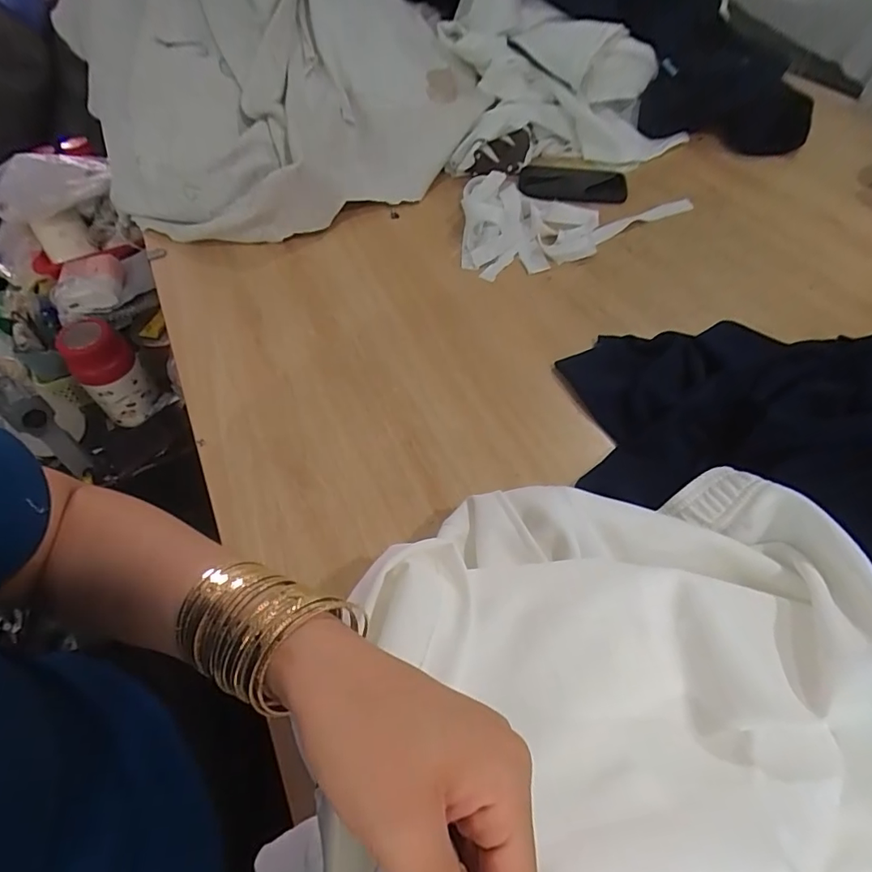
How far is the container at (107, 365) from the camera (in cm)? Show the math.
Edge pixels: (69, 323), (151, 415)
Physical size: about 22.1 cm
Size in the image = sqrt((151 - 69)^2 + (415 - 323)^2) = 123 px
Focal length: about 490 px
Distance = focal length * physical size / size in the image = 490 * 22.1 / 123 = 88.0 cm
